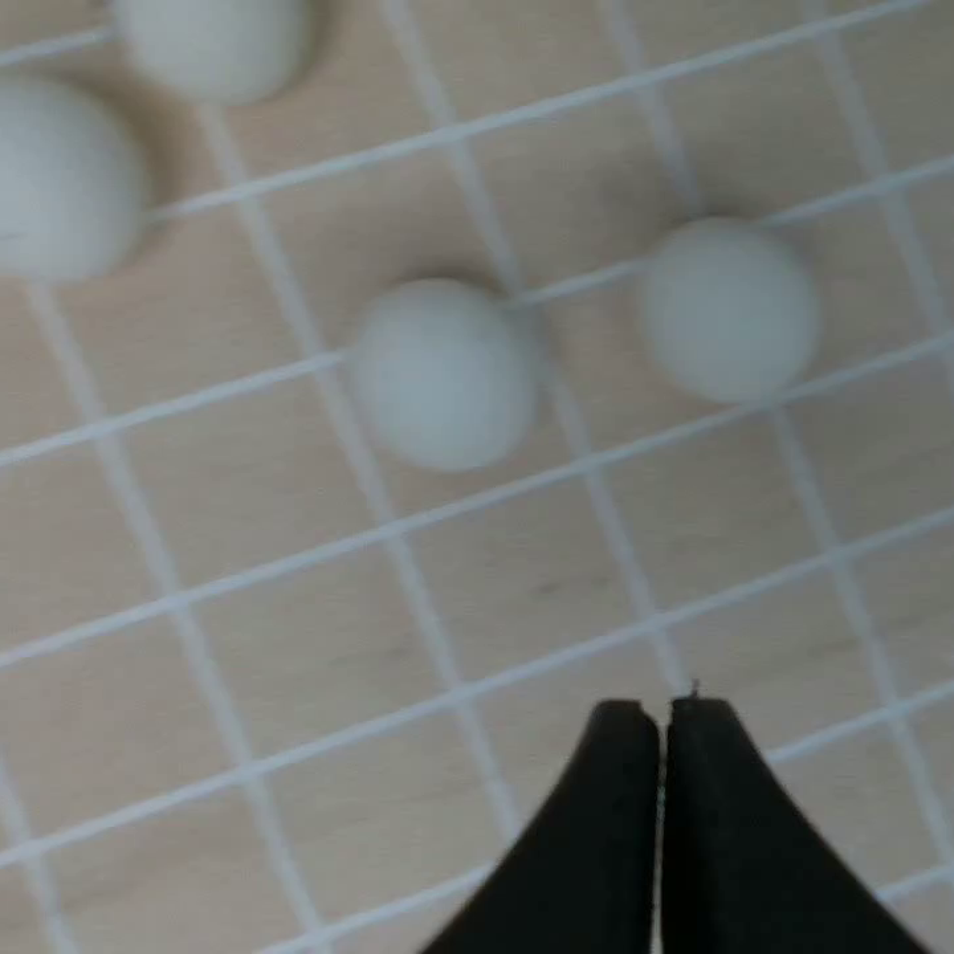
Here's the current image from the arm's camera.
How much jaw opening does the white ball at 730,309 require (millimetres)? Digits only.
38
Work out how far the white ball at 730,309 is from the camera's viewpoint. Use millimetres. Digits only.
244
